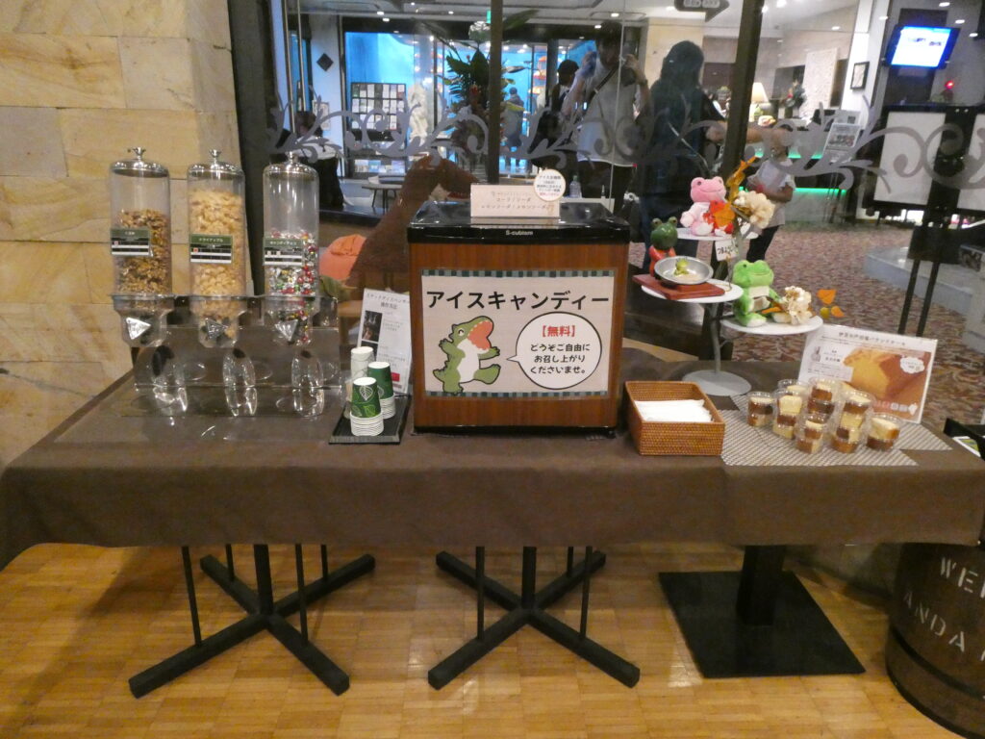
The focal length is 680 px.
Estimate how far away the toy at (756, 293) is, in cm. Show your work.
Edge pixels: (754, 262), (753, 326)
Real span ≈ 16.5 cm
Apparent span = √((754 − 753)² + (326 − 262)²) = 64 px
Distance from the camera = focal length × real span ÷ apparent span = 680 × 16.5 ÷ 64 = 175.3 cm
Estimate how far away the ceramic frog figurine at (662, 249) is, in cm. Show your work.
Edge pixels: (659, 219), (652, 274)
Real span ≈ 14.6 cm
Apparent span = √((659 − 652)² + (274 − 219)²) = 55 px
Distance from the camera = focal length × real span ÷ apparent span = 680 × 14.6 ÷ 55 = 180.5 cm
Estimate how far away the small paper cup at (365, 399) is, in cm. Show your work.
Edge pixels: (365, 376), (365, 418)
Real span ≈ 9.6 cm
Apparent span = 418 − 376 = 42 px
Distance from the camera = focal length × real span ÷ apparent span = 680 × 9.6 ÷ 42 = 155.4 cm
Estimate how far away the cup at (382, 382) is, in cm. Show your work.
Edge pixels: (377, 361), (383, 399)
Real span ≈ 9.4 cm
Apparent span = √((383 − 377)² + (399 − 361)²) = 38 px
Distance from the camera = focal length × real span ÷ apparent span = 680 × 9.4 ÷ 38 = 168.2 cm
